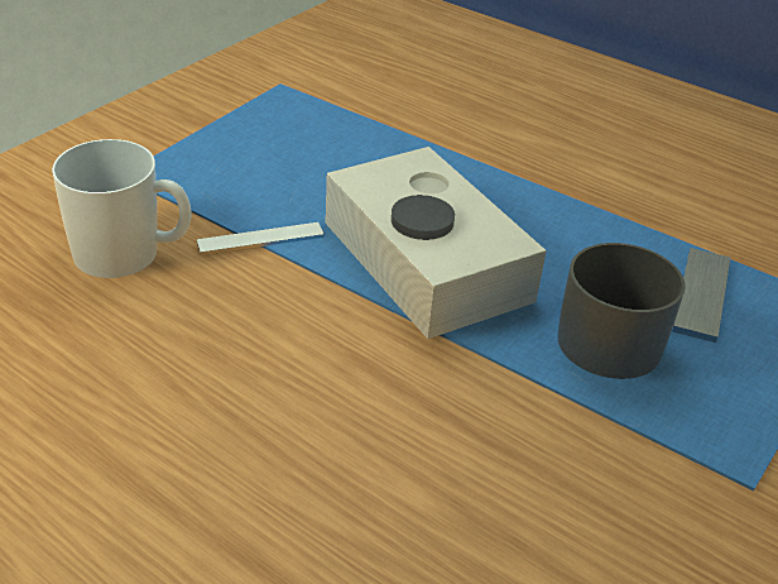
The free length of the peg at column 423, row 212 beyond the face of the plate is 0.9 centimetres.
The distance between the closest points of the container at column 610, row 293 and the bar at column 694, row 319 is 1.5 centimetres.
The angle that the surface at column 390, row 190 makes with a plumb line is 90 deg.
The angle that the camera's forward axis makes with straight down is 51 deg.
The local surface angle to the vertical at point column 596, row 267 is 0 deg.
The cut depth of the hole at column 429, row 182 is 0.5 centimetres.
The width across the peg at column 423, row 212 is 5.1 centimetres.
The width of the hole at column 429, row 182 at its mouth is 3.4 centimetres.
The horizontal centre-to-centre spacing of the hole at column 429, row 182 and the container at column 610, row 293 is 19.4 centimetres.
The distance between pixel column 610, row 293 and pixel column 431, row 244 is 14.9 centimetres.
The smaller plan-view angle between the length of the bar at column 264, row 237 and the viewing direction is 68 deg.
